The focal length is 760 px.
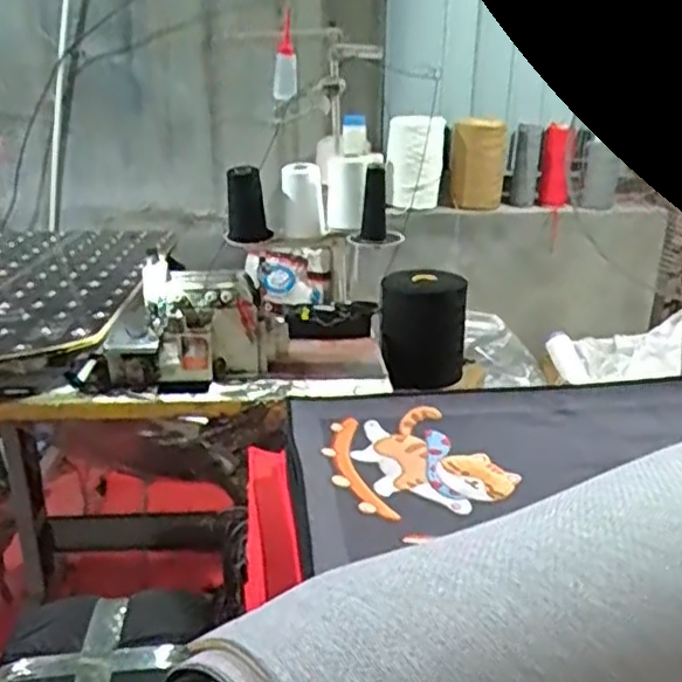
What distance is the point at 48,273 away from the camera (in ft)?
7.305

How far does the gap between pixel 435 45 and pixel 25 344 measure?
1.671 meters

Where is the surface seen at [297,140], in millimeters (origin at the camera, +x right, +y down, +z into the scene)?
(-161, -745, 2819)

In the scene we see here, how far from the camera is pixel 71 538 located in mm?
2055

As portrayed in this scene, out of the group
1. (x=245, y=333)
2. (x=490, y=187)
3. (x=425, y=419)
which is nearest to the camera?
(x=425, y=419)

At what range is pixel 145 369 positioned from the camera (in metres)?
1.609

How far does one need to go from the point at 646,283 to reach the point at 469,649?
241.3cm

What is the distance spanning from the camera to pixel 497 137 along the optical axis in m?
2.565

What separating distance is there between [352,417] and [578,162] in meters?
1.737

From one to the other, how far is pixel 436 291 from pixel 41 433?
1.320 meters

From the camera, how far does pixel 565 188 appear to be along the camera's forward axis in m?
2.601

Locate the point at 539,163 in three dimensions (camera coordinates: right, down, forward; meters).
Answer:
(0.699, -0.625, 2.673)

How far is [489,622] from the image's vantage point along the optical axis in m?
0.576

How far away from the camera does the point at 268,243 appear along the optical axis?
1857 mm

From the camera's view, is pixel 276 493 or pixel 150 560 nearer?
pixel 276 493

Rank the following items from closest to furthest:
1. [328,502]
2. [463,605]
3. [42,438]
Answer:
[463,605], [328,502], [42,438]

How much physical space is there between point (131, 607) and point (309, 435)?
0.417m

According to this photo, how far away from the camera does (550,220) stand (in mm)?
2655

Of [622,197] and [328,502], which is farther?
[622,197]

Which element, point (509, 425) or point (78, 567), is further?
point (78, 567)

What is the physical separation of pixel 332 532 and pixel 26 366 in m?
0.900

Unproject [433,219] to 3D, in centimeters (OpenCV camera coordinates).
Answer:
(32.1, -42.2, 263.3)

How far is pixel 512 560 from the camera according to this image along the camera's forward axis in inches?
25.89
